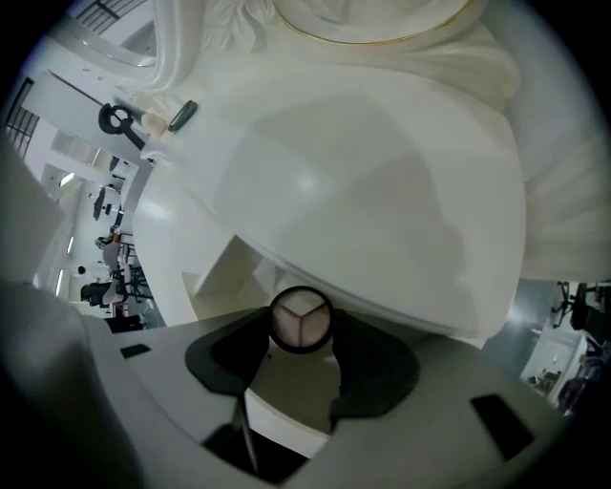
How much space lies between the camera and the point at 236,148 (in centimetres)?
9.4

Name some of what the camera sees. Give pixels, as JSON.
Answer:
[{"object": "round black-rimmed compact", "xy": [301, 319]}, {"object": "open drawer", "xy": [224, 272]}]

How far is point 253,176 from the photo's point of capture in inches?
3.37
